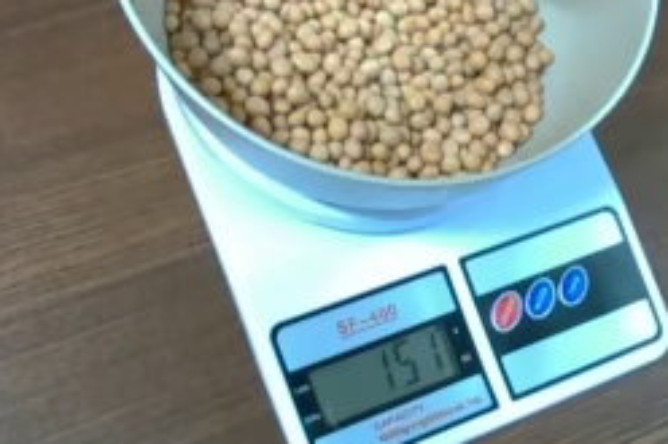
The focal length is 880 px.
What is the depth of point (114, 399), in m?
0.303
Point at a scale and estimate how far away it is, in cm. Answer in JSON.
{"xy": [437, 318], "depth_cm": 31.6}
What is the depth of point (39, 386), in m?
0.298
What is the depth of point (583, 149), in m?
0.344
